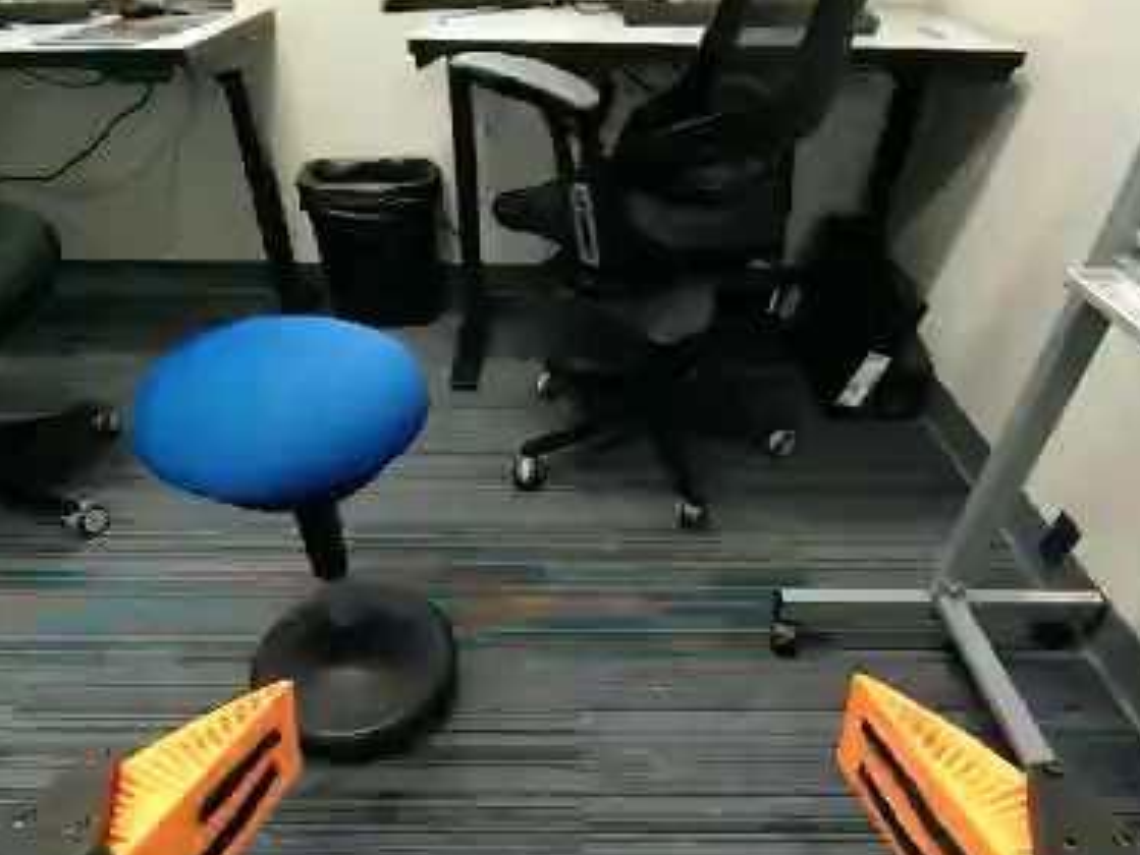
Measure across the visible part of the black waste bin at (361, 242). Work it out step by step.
Real size ≈ 34.5 cm
Opposite edges: (314, 244), (440, 239)
Size in the image = √((440 - 314)² + (244 - 239)²) = 126 px
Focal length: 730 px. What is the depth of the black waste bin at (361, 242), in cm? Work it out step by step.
Depth = focal length × real size / size in the image = 730 × 34.5 / 126 = 199.9 cm
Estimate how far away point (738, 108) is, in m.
1.073
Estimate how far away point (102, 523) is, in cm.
149.2
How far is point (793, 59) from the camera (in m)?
1.063
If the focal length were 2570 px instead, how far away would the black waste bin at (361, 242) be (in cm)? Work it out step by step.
Depth = focal length × real size / size in the image = 2570 × 34.5 / 126 = 703.7 cm
